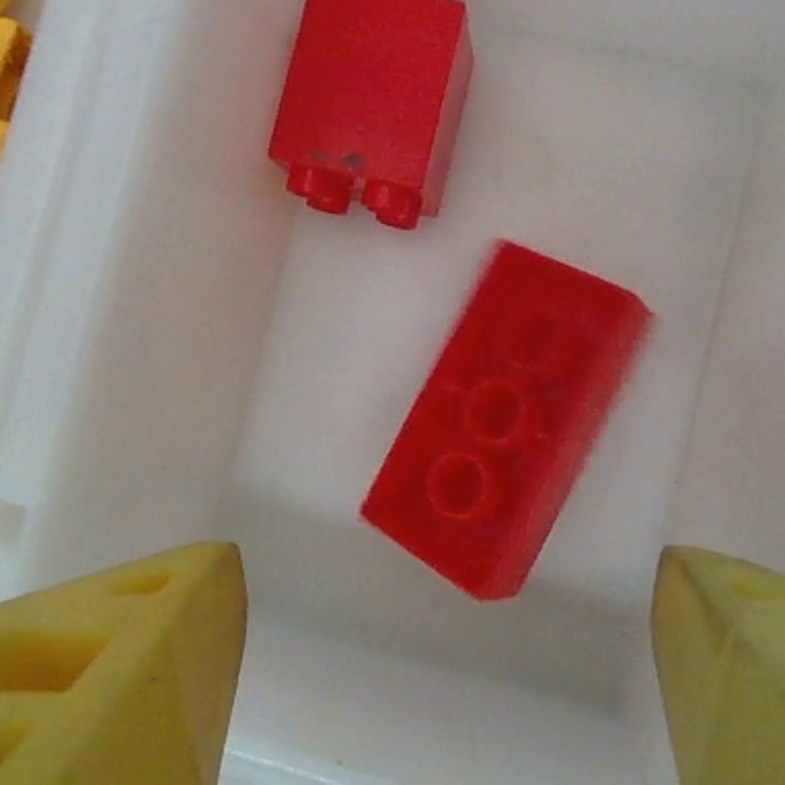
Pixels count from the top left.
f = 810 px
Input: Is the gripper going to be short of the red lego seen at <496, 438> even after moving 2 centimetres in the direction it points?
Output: yes
